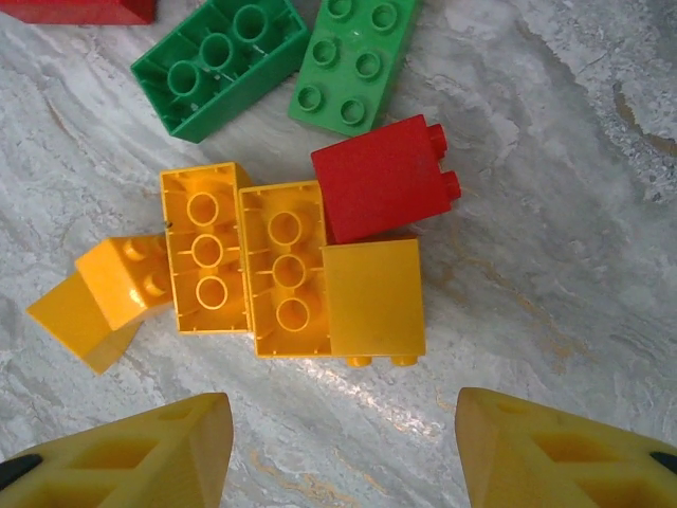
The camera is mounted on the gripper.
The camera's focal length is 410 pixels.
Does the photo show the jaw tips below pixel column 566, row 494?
no
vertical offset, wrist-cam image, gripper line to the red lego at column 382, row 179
up 3.7 centimeters
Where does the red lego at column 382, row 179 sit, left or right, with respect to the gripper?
right
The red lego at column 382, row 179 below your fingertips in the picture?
no
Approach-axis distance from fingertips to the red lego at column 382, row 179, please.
6.0 centimeters
